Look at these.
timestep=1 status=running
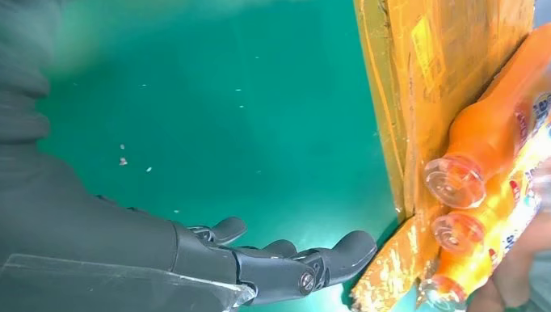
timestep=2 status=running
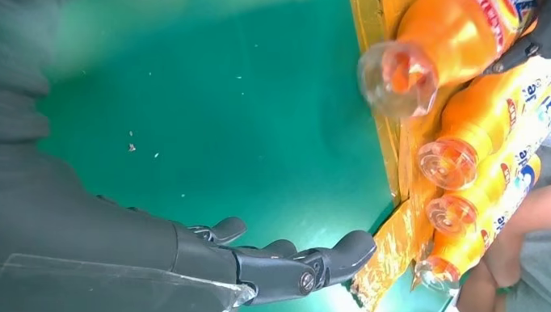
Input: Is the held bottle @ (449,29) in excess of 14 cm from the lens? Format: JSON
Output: {"result": true}
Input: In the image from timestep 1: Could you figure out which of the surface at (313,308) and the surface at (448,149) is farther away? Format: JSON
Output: {"result": "surface at (448,149)"}
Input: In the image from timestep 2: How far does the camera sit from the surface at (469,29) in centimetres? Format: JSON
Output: {"result_cm": 26.9}
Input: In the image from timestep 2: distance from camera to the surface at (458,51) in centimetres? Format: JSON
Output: {"result_cm": 27.3}
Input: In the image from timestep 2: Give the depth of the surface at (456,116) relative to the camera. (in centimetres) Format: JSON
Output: {"result_cm": 38.2}
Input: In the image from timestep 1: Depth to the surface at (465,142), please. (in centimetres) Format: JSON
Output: {"result_cm": 37.6}
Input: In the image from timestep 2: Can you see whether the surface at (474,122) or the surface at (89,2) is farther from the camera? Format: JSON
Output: {"result": "surface at (474,122)"}
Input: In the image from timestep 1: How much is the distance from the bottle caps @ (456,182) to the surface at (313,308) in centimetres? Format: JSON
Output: {"result_cm": 20.3}
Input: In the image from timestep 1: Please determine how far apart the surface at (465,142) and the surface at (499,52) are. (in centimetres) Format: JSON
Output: {"result_cm": 13.6}
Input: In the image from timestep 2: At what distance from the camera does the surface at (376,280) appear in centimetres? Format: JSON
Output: {"result_cm": 42.5}
